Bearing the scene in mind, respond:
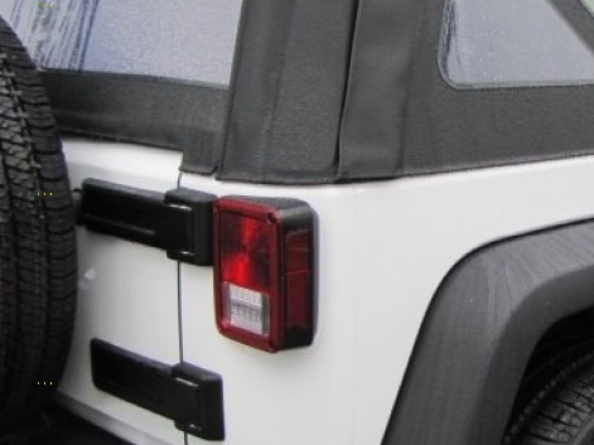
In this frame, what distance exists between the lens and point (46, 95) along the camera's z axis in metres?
2.03

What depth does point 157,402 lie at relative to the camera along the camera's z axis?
1937 mm

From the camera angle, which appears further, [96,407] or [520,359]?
[96,407]

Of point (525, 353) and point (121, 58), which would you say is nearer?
point (525, 353)

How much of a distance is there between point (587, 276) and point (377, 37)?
1.97 ft

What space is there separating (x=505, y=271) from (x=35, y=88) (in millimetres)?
925

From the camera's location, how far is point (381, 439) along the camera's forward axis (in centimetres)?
179

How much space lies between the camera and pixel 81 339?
2128 mm

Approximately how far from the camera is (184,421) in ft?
6.16

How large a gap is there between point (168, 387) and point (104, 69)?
2.23ft

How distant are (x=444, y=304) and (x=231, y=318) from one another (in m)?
0.36

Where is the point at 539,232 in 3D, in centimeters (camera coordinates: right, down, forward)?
(47, 2, 196)

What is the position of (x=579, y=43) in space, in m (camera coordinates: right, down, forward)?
(0.57, -0.37, 2.07)

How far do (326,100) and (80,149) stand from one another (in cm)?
63

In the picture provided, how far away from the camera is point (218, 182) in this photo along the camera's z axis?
1778 millimetres

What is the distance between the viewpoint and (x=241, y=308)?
1.74 m

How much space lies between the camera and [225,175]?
1.77m

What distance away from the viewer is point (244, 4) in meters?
1.80

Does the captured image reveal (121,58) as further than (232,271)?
Yes

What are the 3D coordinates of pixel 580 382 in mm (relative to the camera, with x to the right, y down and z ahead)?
(563, 319, 2015)

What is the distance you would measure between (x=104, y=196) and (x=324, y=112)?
1.67 feet
